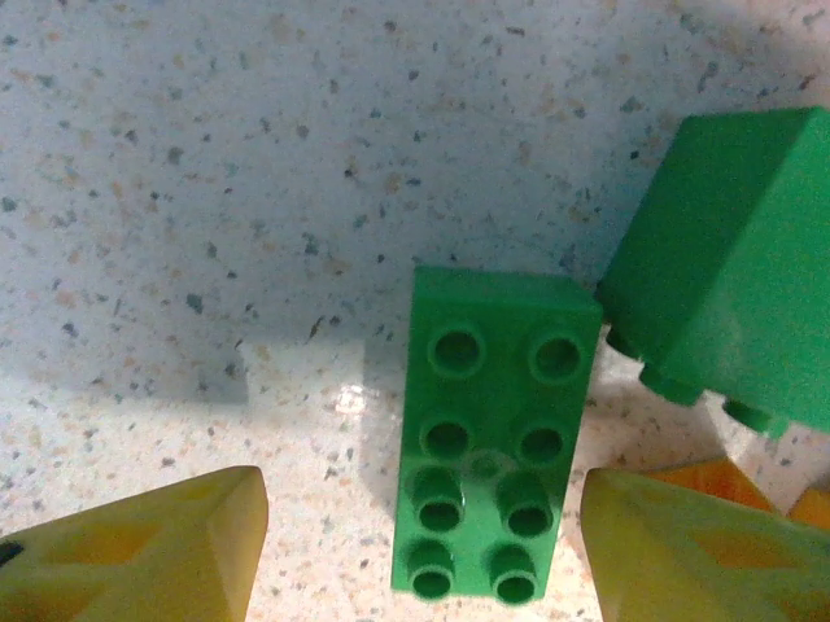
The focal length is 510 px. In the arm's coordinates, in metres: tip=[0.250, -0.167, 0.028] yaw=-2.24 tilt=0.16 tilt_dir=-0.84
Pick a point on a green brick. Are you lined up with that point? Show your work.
Green brick: at (713, 292)
Where the gripper would land: (421, 495)
Gap right in the image ≈ 0.039 m
Gap up in the image ≈ 0.042 m
Image right, in the arm's axes = (cos(yaw), sin(yaw)) = (cos(-2.24), sin(-2.24)) = (-0.620, -0.784)
Image up, in the arm's axes = (-sin(yaw), cos(yaw)) = (0.784, -0.620)
Move = gap right * image right + gap up * image up = 0.039 * (-0.620, -0.784) + 0.042 * (0.784, -0.620) = (0.009, -0.057) m
Target = tip + move = (0.250, -0.167) + (0.009, -0.057) = (0.259, -0.224) m
Length of the move = sqrt(0.009^2 + (-0.057)^2) = 0.058 m
Lined up (within 0.02 m)? 0.058 >= 0.02, so no
